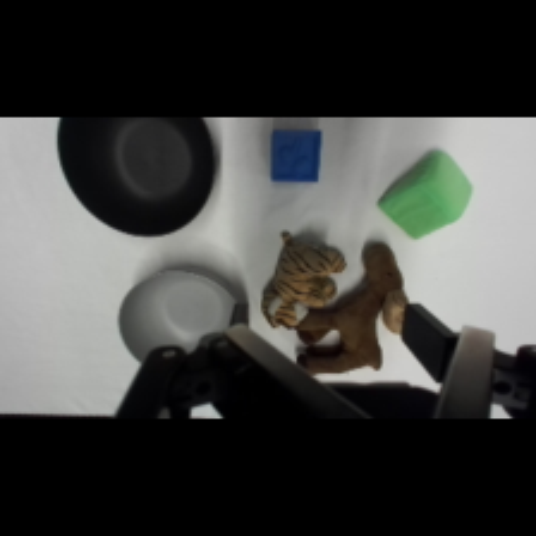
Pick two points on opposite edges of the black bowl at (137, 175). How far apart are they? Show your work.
Physical span: about 16.7 cm
Opposite edges: (68, 177), (211, 177)
Apparent span = 211 - 68 = 143 px
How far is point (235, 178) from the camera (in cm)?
39.3
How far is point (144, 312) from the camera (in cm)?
44.8
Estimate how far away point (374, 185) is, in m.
0.398
